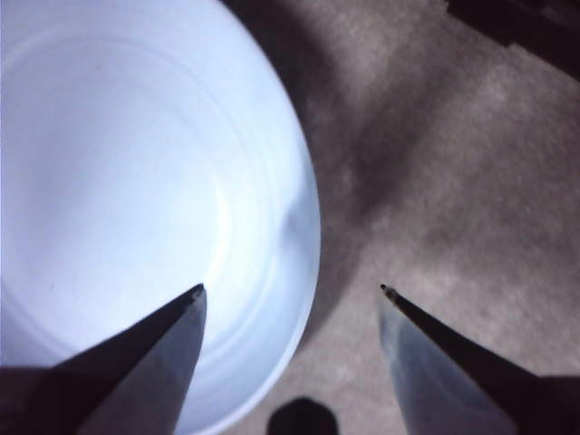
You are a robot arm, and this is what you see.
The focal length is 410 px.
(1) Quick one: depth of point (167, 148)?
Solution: It's about 0.169 m away.
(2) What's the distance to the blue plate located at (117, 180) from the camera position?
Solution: About 0.178 m from the camera.
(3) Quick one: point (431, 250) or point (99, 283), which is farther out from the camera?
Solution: Point (99, 283) is more distant.
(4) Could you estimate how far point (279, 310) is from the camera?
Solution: It's 0.160 m away.
